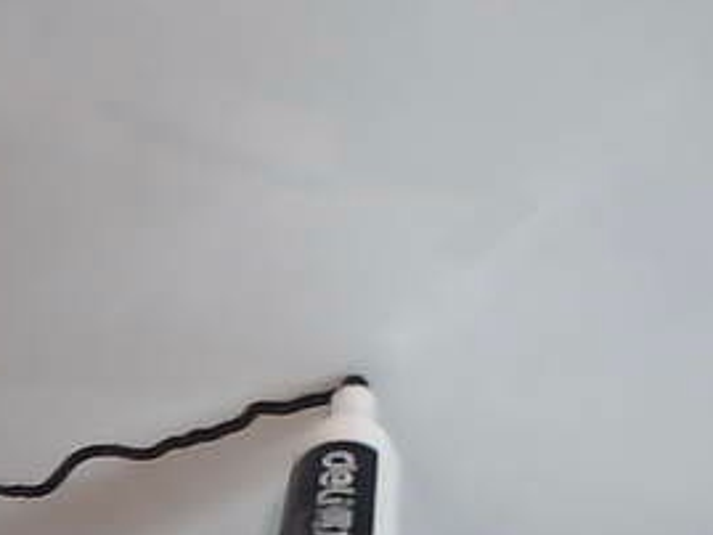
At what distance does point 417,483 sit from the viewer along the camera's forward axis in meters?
0.192

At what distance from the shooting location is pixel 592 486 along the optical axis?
18.5cm

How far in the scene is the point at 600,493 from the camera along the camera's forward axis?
0.607 feet

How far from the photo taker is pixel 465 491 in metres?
0.191
